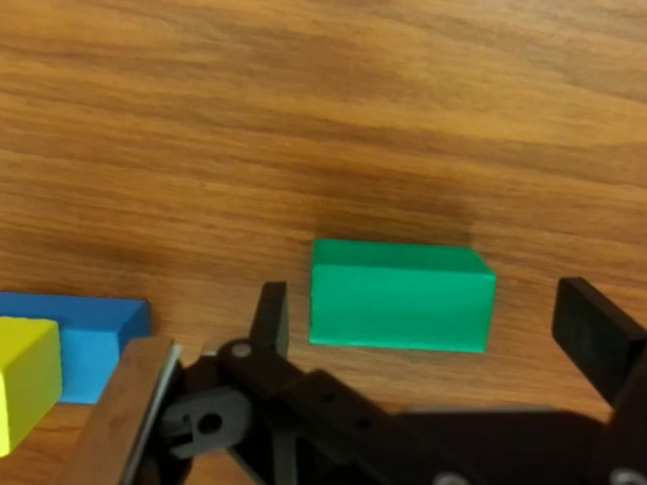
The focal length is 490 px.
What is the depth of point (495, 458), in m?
0.083
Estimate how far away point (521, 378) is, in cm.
20.0
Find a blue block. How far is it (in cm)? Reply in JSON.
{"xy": [101, 322], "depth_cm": 17.0}
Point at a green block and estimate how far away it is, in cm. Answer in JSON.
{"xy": [404, 295], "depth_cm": 15.7}
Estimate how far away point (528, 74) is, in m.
0.165
